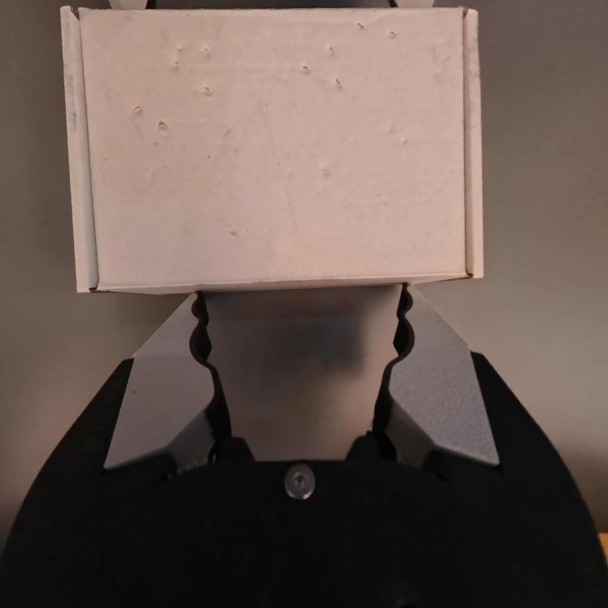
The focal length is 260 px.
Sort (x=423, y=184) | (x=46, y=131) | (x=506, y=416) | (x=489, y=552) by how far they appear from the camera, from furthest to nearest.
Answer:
(x=46, y=131) → (x=423, y=184) → (x=506, y=416) → (x=489, y=552)

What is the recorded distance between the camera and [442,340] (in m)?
0.091

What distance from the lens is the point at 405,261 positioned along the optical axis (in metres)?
0.102

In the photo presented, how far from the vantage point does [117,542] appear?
0.140 ft

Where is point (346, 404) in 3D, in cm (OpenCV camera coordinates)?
(2.6, 6.2, 15.8)

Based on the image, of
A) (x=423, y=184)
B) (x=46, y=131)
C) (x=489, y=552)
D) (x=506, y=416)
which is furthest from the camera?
(x=46, y=131)

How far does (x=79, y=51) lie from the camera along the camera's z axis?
9.4cm

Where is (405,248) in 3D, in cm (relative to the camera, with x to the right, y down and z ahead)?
(4.0, -2.2, 10.1)

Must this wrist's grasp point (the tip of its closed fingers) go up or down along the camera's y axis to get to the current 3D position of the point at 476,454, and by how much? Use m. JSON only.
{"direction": "down", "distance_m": 0.047}

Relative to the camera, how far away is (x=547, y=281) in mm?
159

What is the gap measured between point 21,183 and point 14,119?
36mm

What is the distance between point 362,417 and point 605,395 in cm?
15.7

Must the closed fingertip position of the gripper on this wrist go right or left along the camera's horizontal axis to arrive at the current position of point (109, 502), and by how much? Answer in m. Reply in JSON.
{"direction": "left", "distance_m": 0.037}

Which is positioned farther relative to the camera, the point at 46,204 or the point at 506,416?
the point at 46,204

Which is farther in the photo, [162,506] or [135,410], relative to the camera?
[135,410]

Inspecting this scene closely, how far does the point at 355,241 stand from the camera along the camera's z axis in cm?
10.1

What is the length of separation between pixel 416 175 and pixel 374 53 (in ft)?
0.161

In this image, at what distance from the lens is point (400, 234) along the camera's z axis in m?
0.101

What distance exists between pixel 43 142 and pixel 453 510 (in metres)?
0.239

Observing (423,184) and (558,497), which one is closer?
(558,497)

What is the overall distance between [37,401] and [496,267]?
287mm

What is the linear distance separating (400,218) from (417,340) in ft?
0.157

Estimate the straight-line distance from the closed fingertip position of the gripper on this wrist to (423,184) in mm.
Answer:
79

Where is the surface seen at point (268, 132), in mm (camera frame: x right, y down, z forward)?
(-14, -66, 98)

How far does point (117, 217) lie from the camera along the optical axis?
0.097m

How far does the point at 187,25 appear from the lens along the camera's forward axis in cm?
9.5

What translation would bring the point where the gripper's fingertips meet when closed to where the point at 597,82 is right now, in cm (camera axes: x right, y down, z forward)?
(18.0, -12.1, 0.2)
